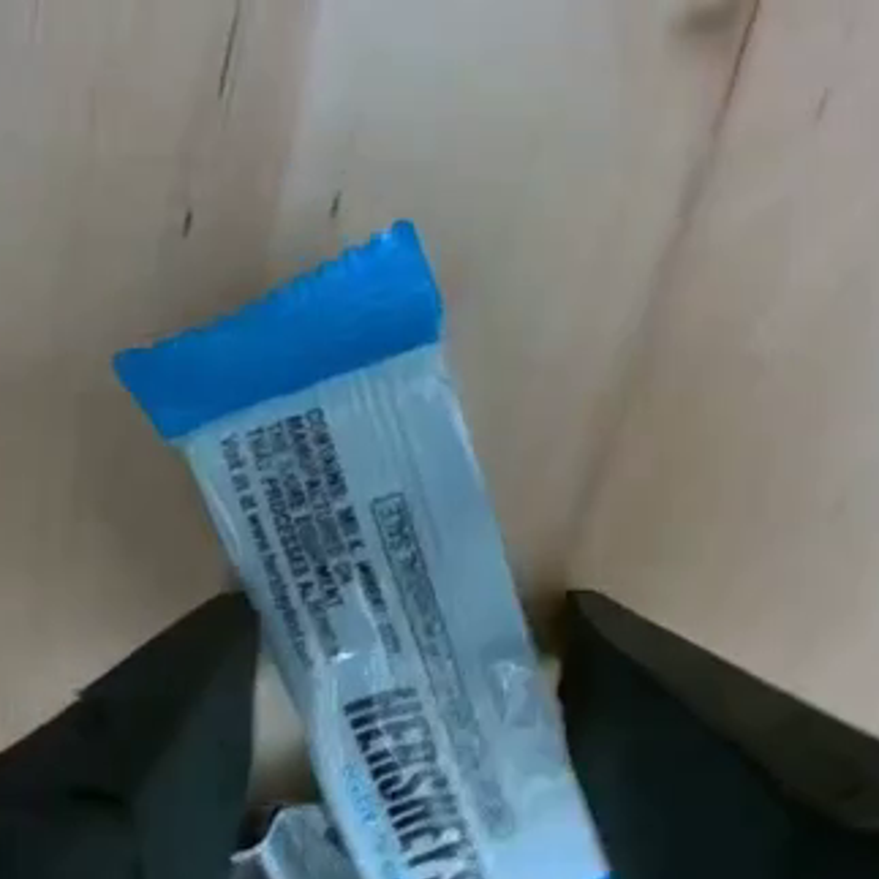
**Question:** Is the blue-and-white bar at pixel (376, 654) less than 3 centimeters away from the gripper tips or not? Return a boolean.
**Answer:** true

